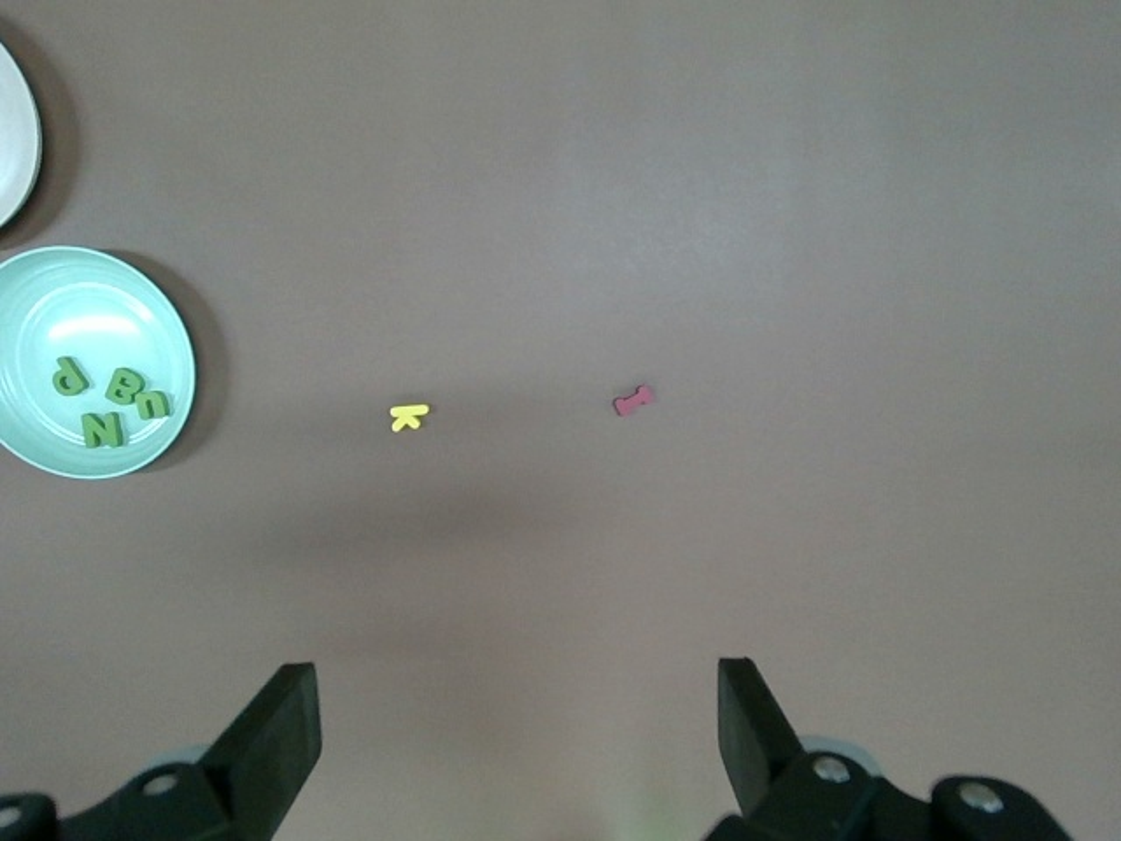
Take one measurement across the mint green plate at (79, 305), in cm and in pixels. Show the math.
True size ≈ 19.3 cm
Edges: (98, 253), (98, 477)
Apparent size = 477 − 253 = 224 px
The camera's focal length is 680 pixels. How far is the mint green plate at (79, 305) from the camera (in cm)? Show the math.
Depth = focal length × true size ÷ apparent size = 680 × 19.3 ÷ 224 = 58.6 cm
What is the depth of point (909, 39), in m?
0.55
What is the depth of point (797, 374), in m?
0.60
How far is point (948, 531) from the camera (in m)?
0.63
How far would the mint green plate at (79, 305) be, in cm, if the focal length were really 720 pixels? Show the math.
Depth = focal length × true size ÷ apparent size = 720 × 19.3 ÷ 224 = 62.0 cm
